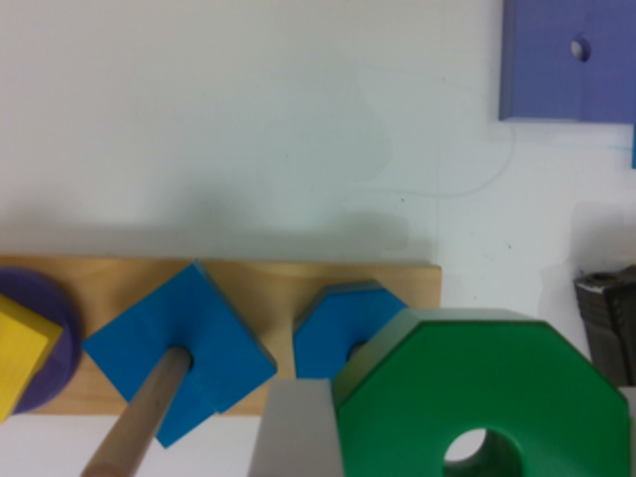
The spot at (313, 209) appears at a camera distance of 350 mm.
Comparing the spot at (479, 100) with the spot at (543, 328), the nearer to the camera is the spot at (543, 328).
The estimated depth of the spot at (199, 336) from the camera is 297 mm.
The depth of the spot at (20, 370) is 293 mm.
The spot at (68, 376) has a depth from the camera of 318 mm.
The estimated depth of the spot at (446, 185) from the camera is 353 mm.
